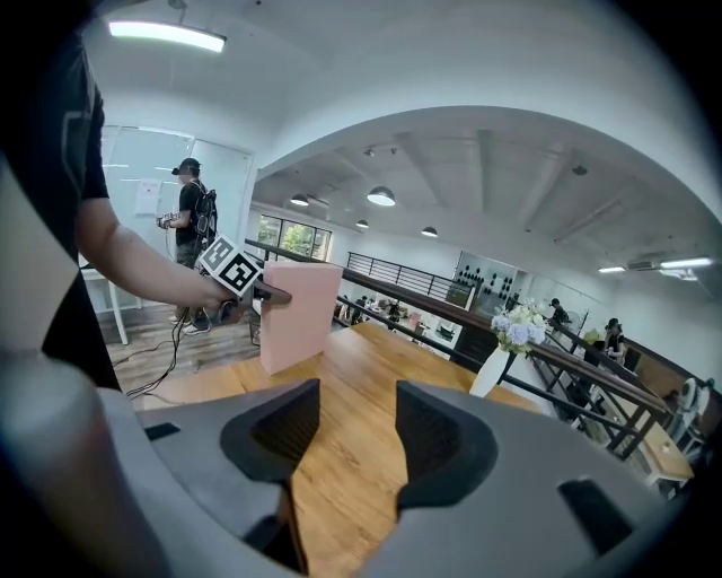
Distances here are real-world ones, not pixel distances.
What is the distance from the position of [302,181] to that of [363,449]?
6619mm

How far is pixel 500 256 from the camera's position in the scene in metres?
4.898

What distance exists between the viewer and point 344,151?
3270 millimetres

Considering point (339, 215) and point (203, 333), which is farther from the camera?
point (339, 215)

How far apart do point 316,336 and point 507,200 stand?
5.728m

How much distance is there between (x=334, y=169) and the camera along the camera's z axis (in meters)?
4.181

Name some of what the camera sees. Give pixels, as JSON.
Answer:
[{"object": "person", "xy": [186, 231]}]

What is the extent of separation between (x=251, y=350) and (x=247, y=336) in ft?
0.828

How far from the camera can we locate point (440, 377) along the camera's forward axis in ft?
1.972

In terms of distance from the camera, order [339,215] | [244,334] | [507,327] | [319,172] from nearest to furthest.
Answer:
[507,327], [244,334], [319,172], [339,215]

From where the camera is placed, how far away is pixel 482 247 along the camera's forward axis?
5241 mm

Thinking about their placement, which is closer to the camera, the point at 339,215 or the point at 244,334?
the point at 244,334

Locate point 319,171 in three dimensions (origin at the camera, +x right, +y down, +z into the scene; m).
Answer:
(-1.210, -3.711, 4.317)

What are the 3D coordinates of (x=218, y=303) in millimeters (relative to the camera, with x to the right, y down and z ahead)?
(-271, 13, 269)

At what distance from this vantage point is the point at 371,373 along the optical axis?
55.9 centimetres

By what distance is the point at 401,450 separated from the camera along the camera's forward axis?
1.002 ft

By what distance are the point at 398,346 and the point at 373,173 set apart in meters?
4.951

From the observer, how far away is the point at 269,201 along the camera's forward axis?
4574 millimetres
